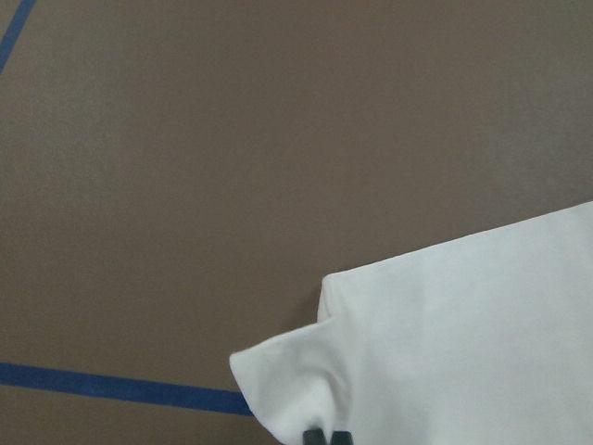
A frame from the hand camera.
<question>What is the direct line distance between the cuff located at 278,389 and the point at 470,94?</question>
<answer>8.1 inches</answer>
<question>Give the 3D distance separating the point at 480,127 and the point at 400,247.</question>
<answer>3.7 inches</answer>
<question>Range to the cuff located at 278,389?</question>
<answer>7.6 inches</answer>
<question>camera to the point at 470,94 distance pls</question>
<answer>10.5 inches</answer>
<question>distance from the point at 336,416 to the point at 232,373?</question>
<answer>2.1 inches</answer>
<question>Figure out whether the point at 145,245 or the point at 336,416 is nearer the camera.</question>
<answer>the point at 336,416</answer>
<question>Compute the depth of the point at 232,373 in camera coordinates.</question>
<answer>8.1 inches</answer>
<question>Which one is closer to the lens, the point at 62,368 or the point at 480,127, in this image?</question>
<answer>the point at 62,368</answer>
